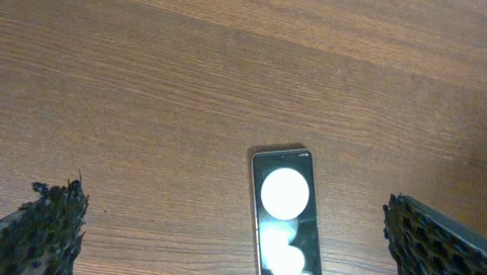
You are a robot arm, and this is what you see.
> If I want the fingers aimed exactly at the phone at pixel (288, 257), how do I shift them without going forward, in cm?
Depth aside, aligning with the phone at pixel (288, 257) needs a move of 5.3 cm right and 24.9 cm down.
> Forward gap along the tool axis between gripper tips and the phone at pixel (288, 257), in cm?
The forward distance from the fingertips along the gripper's pointing direction to the phone at pixel (288, 257) is 17.5 cm.
